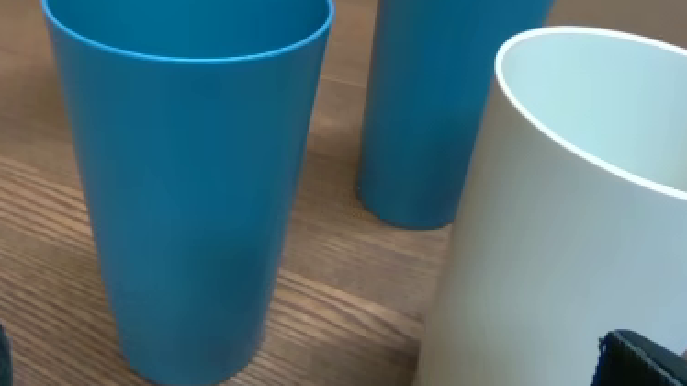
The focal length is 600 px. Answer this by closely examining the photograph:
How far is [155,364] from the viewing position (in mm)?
252

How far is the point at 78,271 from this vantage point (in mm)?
301

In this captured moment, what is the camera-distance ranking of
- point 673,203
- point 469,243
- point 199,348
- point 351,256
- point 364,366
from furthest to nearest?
1. point 351,256
2. point 364,366
3. point 199,348
4. point 469,243
5. point 673,203

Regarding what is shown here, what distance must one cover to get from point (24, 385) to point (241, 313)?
10.1cm

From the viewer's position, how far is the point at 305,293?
12.35 inches

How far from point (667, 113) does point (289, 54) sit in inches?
5.21

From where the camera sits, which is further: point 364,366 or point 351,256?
point 351,256

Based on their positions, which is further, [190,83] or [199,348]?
[199,348]

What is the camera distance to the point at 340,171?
0.394 m

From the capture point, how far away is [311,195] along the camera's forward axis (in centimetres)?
37.1

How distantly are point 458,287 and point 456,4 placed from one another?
0.132 metres

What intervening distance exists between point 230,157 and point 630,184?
0.107 metres

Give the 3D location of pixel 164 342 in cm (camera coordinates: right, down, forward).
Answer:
(-7.2, 5.9, 23.9)

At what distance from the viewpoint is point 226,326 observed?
0.790ft

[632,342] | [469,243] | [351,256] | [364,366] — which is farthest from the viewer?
[351,256]

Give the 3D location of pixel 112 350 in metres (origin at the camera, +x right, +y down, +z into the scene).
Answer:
(-0.105, 0.071, 0.271)

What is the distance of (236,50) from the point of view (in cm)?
23.4

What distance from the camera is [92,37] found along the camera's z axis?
0.203 m

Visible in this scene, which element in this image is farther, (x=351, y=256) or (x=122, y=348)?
(x=351, y=256)

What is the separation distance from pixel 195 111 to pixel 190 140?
1.1 cm

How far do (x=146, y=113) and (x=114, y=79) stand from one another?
1.2cm

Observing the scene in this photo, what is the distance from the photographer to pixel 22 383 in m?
0.252

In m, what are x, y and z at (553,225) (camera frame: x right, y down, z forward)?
(0.054, 0.008, 0.160)
